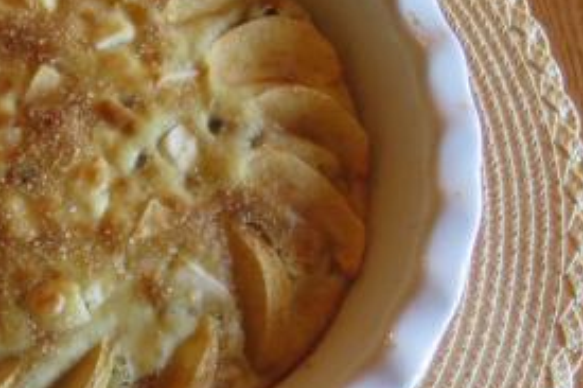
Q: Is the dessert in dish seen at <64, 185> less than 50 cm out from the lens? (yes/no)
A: no
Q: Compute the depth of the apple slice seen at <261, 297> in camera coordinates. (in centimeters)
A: 58.7 cm
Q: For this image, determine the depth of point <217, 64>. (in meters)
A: 0.609 m
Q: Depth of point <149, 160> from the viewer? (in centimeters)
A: 59.8 cm
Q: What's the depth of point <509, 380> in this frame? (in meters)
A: 0.592 m
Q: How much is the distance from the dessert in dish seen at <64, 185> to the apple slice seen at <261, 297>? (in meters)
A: 0.079 m
